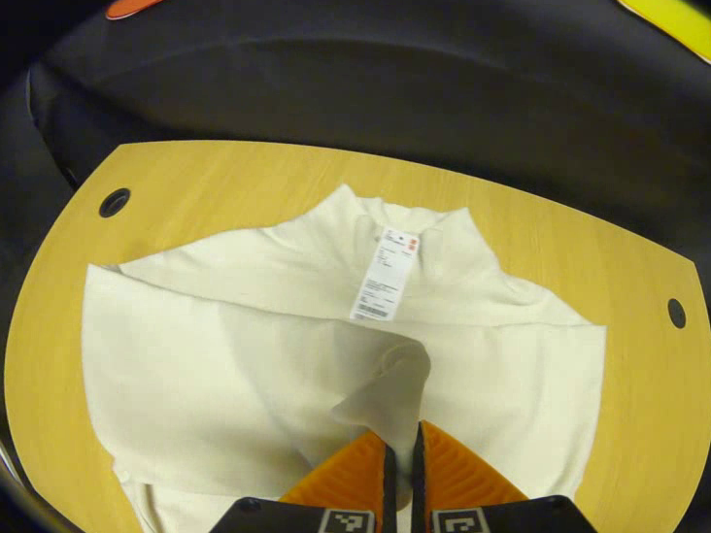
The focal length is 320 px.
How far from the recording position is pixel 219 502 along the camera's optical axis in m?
0.173

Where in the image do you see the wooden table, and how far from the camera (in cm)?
(197, 181), 35.7 cm

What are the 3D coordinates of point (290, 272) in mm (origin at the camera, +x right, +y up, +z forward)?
(-61, -5, 290)

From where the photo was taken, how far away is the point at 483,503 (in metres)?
0.062

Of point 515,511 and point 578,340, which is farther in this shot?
point 578,340

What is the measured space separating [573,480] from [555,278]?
0.270m

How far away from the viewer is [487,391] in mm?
237

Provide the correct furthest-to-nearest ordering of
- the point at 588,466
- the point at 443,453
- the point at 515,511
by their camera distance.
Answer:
1. the point at 588,466
2. the point at 443,453
3. the point at 515,511

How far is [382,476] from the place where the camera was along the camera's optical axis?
0.087 meters

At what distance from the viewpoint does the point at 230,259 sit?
29.7 centimetres

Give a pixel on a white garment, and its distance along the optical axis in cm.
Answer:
(226, 369), 23.4 cm

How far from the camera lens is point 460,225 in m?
0.328

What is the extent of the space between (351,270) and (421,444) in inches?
8.01

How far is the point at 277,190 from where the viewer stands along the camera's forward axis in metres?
0.341

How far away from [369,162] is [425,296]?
211mm

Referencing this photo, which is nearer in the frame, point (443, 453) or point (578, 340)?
point (443, 453)

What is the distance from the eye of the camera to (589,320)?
0.936ft

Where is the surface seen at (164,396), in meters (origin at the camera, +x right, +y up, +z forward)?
(-0.177, -0.121, 0.217)

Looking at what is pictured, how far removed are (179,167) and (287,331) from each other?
1.068 feet
